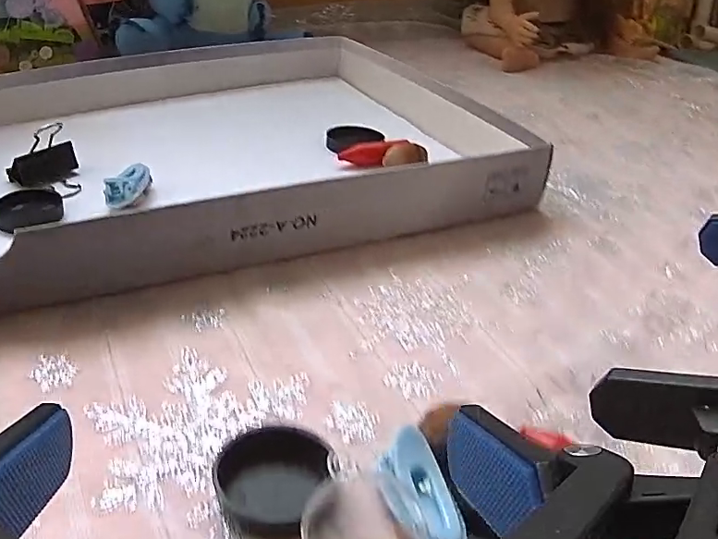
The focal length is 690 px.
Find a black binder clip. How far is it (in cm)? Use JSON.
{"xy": [45, 163], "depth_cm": 34.1}
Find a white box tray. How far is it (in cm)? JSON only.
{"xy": [225, 129], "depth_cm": 41.7}
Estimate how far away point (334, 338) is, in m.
0.244
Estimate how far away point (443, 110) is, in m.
0.405
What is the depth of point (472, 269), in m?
0.288
